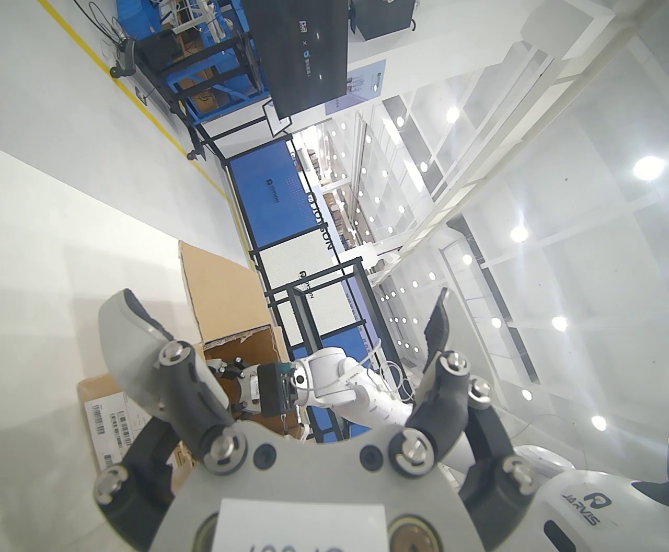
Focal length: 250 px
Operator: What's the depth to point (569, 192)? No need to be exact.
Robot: Roughly 4.0 m
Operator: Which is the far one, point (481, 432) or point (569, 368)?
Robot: Point (569, 368)
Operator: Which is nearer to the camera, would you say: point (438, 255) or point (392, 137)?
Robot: Point (392, 137)
